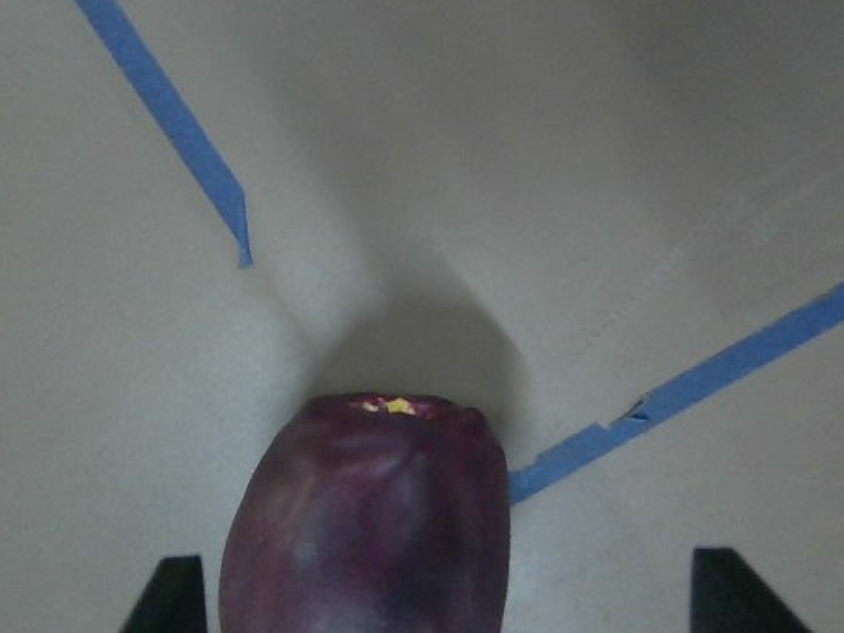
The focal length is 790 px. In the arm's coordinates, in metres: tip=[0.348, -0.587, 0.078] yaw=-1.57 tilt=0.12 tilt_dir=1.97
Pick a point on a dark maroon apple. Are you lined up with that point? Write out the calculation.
Dark maroon apple: at (366, 556)
Where the gripper would land: (449, 507)
Offset right in the picture ≈ -0.020 m
Offset up in the picture ≈ -0.011 m
Picture right, in the arm's axes = (cos(yaw), sin(yaw)) = (cos(-1.57), sin(-1.57)) = (0.001, -1.000)
Picture up, in the arm's axes = (-sin(yaw), cos(yaw)) = (1.000, 0.001)
Move = offset right × picture right + offset up × picture up = -0.020 × (0.001, -1.000) + (-0.011) × (1.000, 0.001) = (-0.011, 0.020) m
Target = tip + move = (0.348, -0.587) + (-0.011, 0.020) = (0.337, -0.567) m
Length of the move = √((-0.011)² + 0.020²) = 0.023 m
Lined up (within 0.02 m)? 0.023 ≥ 0.02, so no
